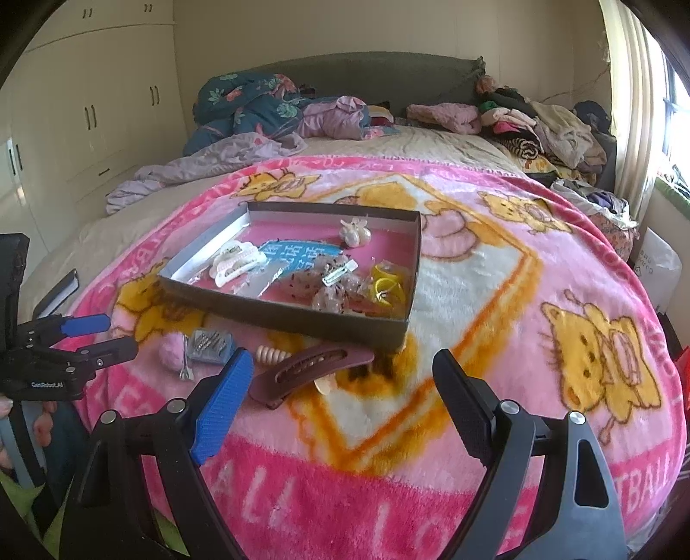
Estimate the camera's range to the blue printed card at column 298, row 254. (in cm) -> 35.4 centimeters
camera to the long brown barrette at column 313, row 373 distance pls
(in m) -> 0.198 meters
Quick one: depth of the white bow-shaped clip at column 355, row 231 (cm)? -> 35.6 centimeters
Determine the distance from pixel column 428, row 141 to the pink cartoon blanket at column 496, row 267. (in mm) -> 1028 millimeters
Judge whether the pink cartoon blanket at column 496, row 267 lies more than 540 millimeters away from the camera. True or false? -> false
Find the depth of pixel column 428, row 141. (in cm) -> 108.1 centimeters
